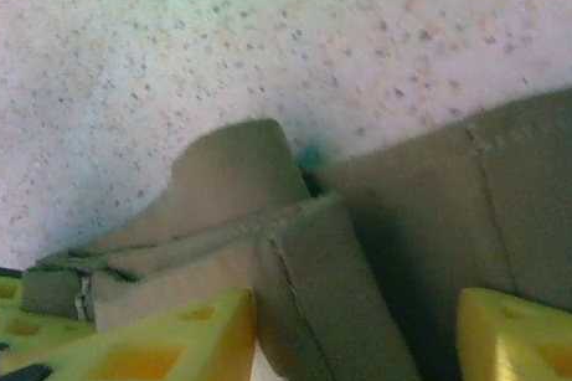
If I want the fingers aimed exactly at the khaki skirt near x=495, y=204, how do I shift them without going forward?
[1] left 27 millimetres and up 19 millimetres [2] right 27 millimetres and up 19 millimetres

2

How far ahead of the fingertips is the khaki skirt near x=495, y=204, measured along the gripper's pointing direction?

9 millimetres.

